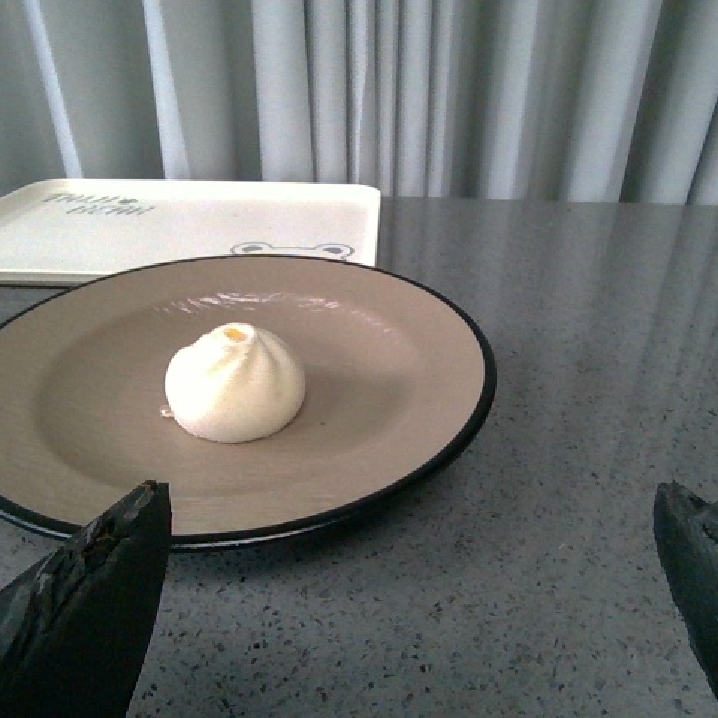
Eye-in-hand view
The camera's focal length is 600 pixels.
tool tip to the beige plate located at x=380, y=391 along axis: 15.1cm.
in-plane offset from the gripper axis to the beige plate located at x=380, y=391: Right: 0.5cm, down: 7.4cm.
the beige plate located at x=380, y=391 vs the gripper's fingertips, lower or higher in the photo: Higher.
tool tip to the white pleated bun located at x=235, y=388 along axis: 11.7cm.
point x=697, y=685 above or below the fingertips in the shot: Below.
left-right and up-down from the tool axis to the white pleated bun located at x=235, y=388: Left: 5.2cm, down: 5.2cm.
